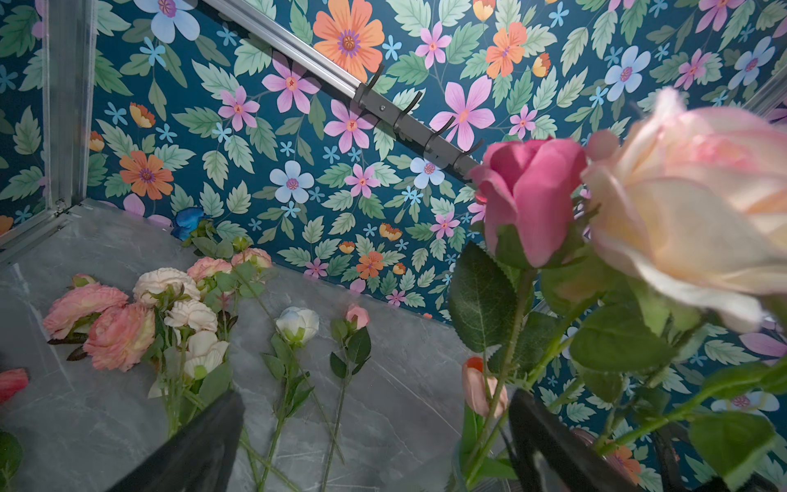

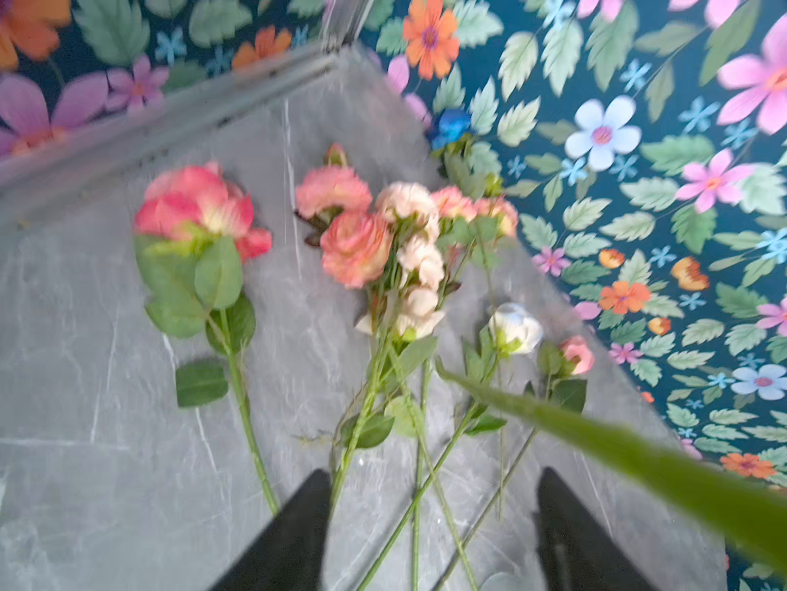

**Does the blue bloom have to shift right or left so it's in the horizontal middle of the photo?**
left

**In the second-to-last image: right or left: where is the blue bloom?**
left

